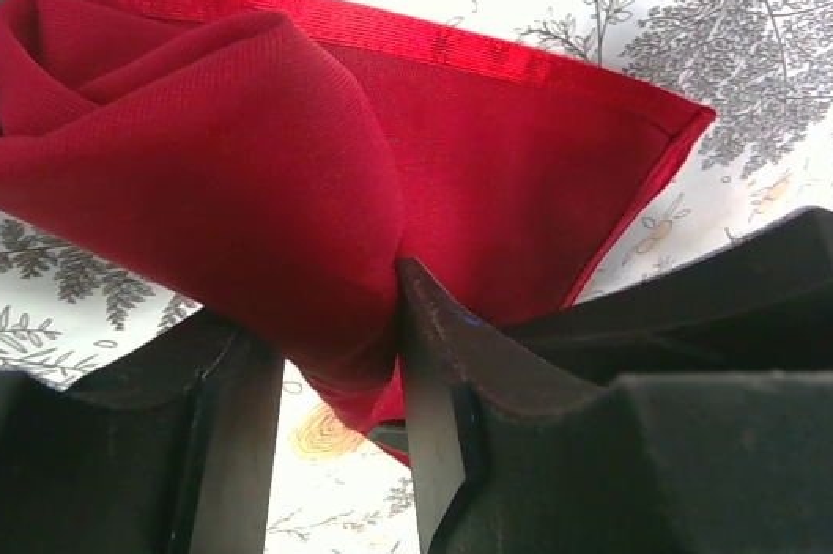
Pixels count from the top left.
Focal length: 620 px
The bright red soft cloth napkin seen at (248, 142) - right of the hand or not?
no
